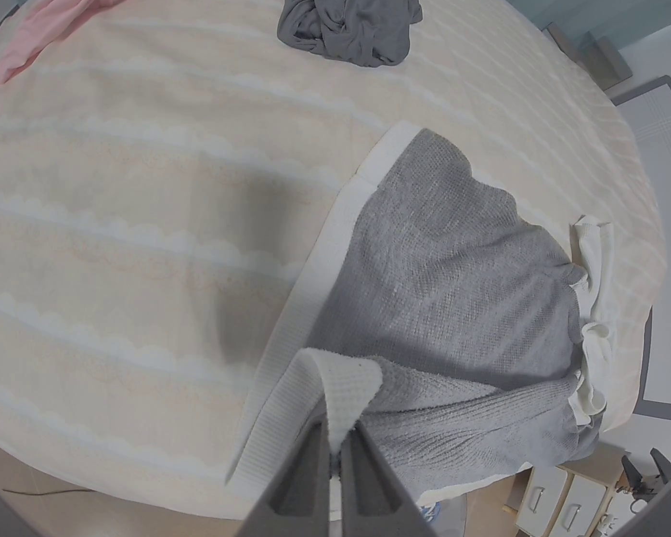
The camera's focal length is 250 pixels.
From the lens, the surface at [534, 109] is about 34.2 cm away.
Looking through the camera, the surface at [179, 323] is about 14.4 cm away.
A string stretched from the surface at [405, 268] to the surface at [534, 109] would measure 45.4 cm.
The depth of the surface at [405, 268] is 19.4 cm.
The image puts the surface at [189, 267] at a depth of 15.2 cm.
